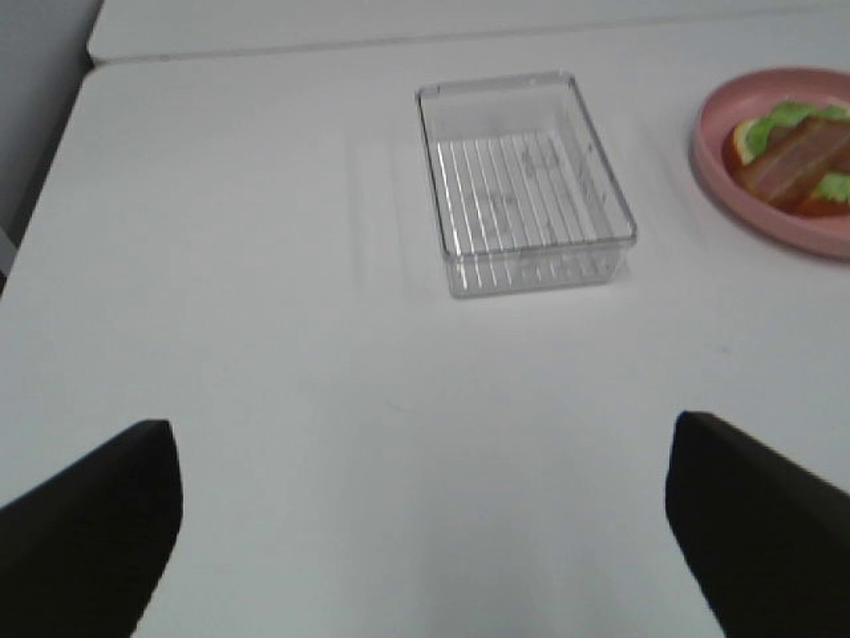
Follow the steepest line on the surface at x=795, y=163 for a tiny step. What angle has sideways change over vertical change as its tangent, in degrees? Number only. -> 80
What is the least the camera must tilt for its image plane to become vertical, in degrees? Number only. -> 54
